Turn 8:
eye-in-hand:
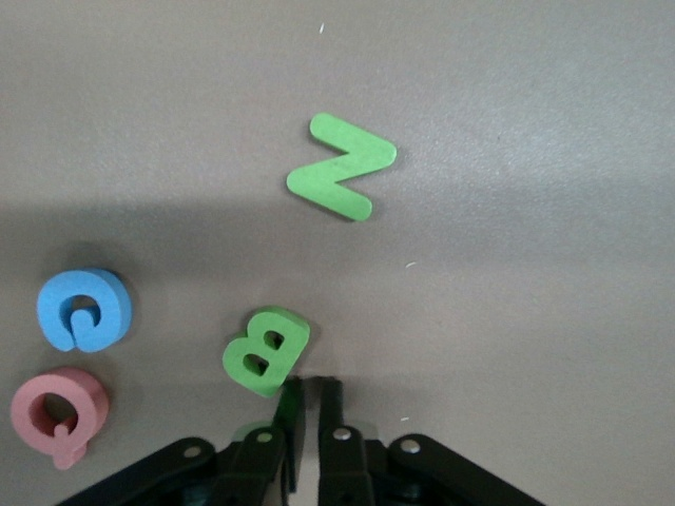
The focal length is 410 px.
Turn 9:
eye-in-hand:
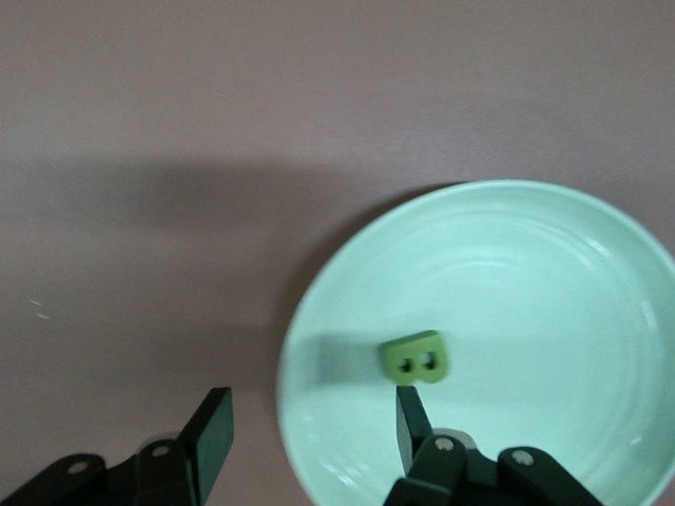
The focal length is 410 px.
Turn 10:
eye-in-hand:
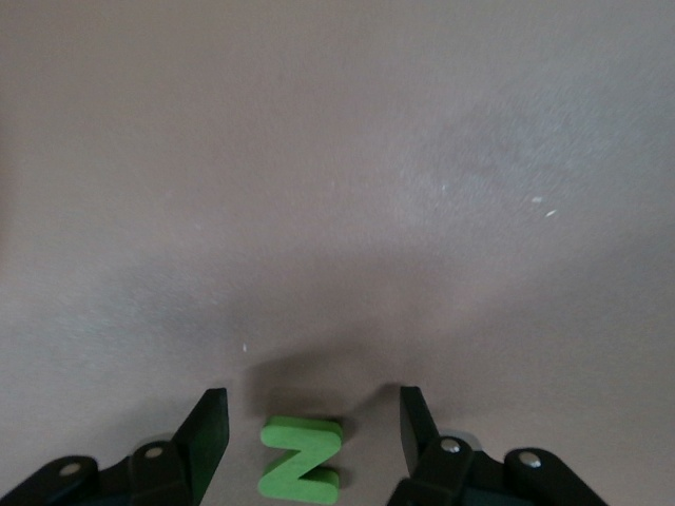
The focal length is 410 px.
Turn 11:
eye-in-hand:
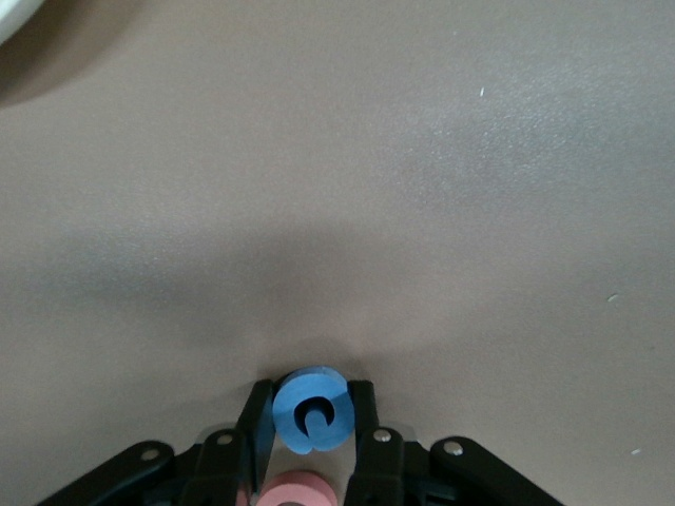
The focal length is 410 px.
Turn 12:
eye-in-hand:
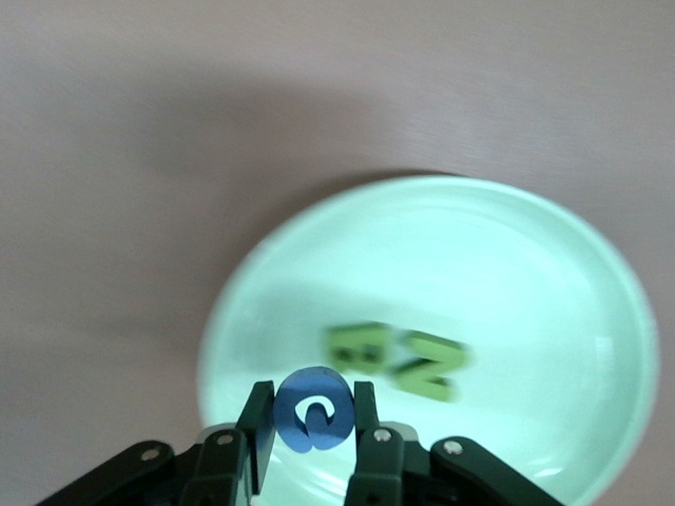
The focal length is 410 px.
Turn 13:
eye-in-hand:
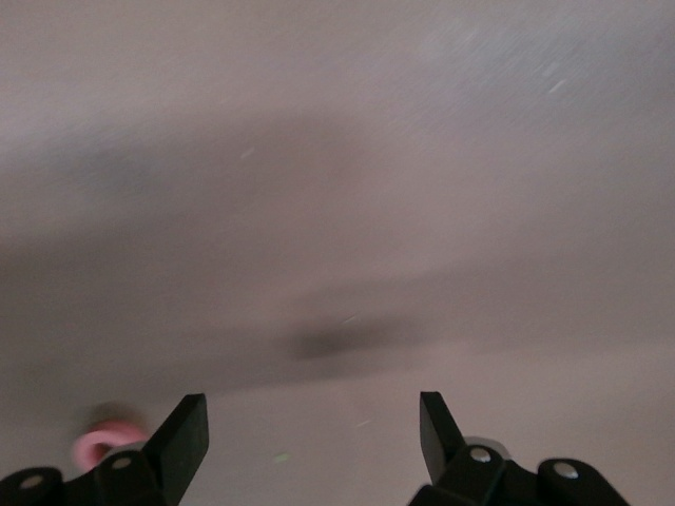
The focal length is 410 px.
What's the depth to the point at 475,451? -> Roughly 0.107 meters from the viewpoint.
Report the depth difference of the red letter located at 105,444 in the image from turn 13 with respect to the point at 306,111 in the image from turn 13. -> It's 0.049 meters deeper.
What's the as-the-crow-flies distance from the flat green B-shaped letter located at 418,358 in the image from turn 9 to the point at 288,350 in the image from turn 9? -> Just about 0.064 meters.
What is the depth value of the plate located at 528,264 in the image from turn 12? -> Estimated at 0.182 meters.
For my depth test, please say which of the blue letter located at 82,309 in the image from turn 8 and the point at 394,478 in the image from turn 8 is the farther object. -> I think the blue letter located at 82,309 in the image from turn 8.
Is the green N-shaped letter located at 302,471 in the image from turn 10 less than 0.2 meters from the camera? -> Yes
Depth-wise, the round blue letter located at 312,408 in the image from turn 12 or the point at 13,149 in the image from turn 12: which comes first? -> The round blue letter located at 312,408 in the image from turn 12 is closer to the camera.
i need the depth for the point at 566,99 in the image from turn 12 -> It's roughly 0.170 meters from the lens.
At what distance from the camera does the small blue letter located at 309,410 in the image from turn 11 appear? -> 0.148 meters, roughly.
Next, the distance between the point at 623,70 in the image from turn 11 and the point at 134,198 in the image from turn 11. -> Best guess: 0.181 meters.
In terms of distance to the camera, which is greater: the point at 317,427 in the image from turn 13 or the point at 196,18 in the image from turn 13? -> Looks like the point at 317,427 in the image from turn 13.
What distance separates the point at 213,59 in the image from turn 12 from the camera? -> About 0.166 meters.
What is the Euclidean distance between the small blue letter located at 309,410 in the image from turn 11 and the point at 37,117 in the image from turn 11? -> My estimate is 0.145 meters.
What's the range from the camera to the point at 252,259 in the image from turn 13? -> It's about 0.185 meters away.
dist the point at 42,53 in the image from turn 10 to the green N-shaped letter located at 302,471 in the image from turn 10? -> About 0.204 meters.
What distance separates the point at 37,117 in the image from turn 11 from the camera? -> Roughly 0.147 meters from the viewpoint.
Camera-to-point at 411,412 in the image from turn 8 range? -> Around 0.161 meters.
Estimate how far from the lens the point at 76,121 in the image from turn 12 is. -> Somewhere near 0.172 meters.
